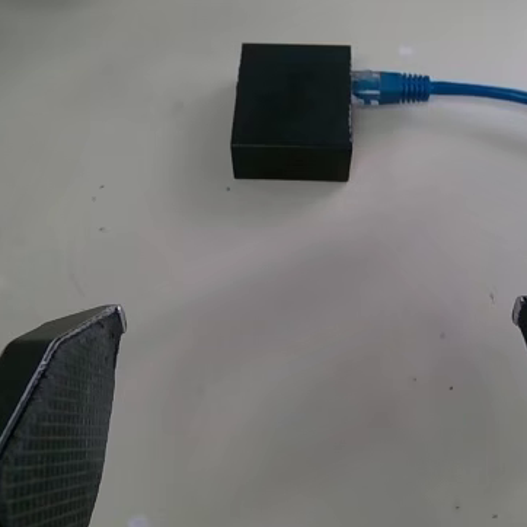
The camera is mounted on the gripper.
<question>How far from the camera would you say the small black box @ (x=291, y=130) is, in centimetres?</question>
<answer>20 cm</answer>
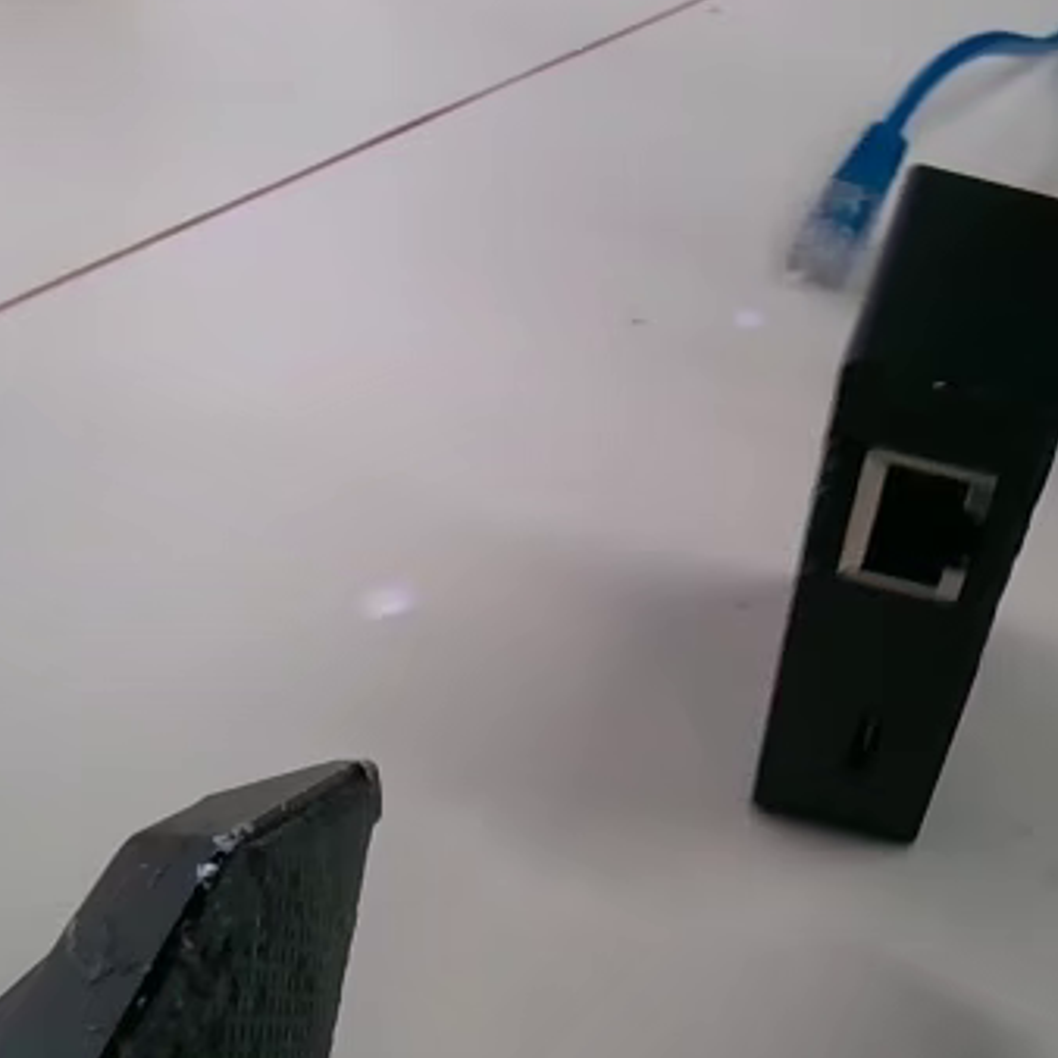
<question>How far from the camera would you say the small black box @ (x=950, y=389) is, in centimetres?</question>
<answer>11 cm</answer>
